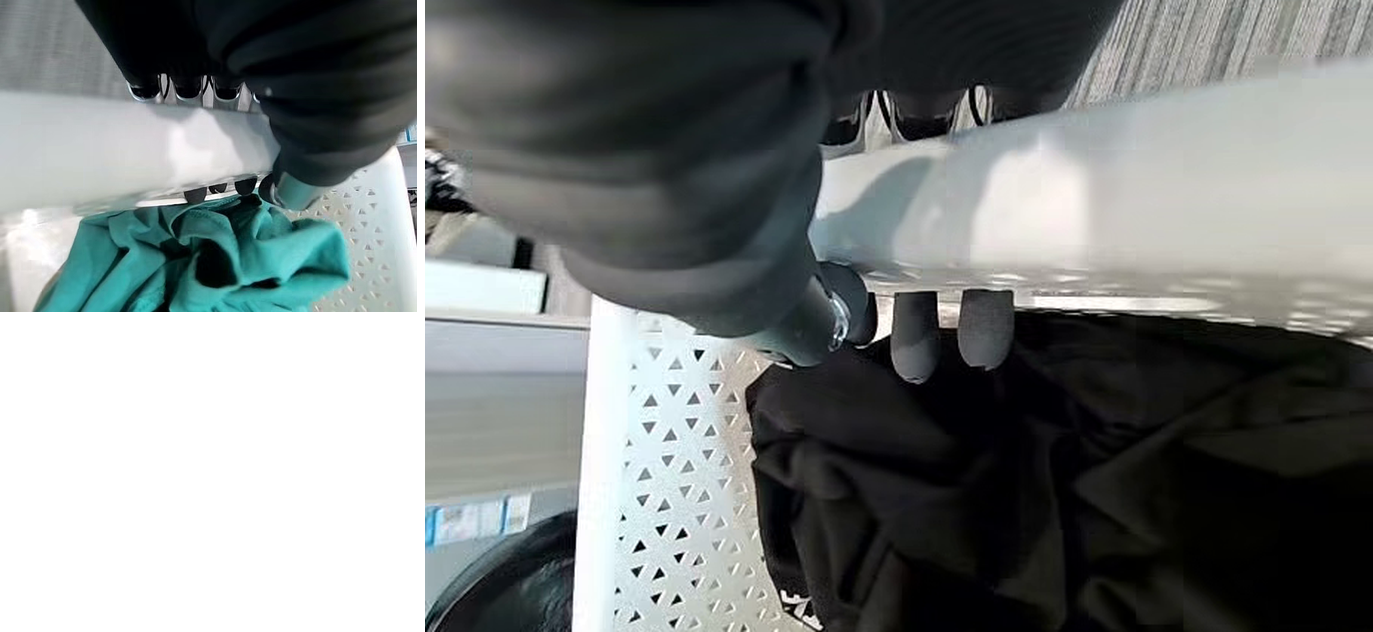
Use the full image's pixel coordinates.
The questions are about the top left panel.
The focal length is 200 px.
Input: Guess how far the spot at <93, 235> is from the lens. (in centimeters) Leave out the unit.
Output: 12.1
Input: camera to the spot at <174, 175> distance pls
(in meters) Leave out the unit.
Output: 0.079
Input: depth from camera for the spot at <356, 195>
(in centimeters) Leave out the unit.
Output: 16.5
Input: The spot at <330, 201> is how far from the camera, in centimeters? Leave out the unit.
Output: 18.2
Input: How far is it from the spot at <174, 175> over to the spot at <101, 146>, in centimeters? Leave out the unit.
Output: 2.7
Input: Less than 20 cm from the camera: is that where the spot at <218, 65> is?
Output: yes
